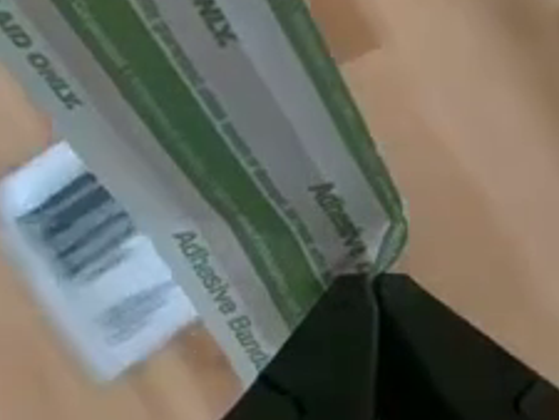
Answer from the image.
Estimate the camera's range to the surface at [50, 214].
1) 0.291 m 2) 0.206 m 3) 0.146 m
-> 2
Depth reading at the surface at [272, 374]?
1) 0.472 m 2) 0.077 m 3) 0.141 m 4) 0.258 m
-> 2
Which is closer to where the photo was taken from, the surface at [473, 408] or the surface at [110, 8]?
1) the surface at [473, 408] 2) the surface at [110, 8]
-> 1
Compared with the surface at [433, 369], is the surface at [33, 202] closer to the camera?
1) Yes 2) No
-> 2
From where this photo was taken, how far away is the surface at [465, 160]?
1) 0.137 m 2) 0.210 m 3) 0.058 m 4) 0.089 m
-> 2
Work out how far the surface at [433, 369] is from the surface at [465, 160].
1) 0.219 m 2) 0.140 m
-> 2
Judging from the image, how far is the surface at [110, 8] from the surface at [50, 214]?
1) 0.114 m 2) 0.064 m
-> 1
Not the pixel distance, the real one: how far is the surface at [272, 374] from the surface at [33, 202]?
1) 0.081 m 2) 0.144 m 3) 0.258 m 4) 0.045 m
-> 2
